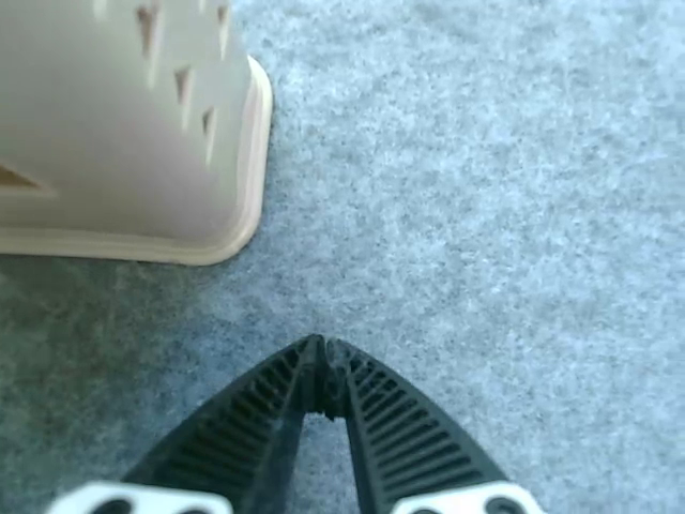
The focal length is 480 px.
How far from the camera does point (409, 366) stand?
0.143 meters

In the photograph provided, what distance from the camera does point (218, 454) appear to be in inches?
3.18

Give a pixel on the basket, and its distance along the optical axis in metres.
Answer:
(139, 139), 0.083 metres

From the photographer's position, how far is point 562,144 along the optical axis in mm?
158

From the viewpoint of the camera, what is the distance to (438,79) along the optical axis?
16.3cm

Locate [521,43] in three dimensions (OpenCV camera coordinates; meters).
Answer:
(0.057, -0.074, 0.166)

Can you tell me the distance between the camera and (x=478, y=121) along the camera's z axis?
160mm

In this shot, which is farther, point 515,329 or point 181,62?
point 515,329

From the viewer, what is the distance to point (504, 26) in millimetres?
168

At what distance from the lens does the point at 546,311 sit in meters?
0.147

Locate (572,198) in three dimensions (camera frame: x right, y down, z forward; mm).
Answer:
(69, -19, 154)

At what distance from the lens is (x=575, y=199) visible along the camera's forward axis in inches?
6.08

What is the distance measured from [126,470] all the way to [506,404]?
0.364ft

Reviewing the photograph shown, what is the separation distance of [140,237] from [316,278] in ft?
0.175

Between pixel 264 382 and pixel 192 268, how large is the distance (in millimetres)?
62

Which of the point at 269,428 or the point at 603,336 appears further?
the point at 603,336

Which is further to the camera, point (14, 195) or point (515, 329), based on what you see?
point (515, 329)

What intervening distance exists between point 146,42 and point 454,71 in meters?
0.114
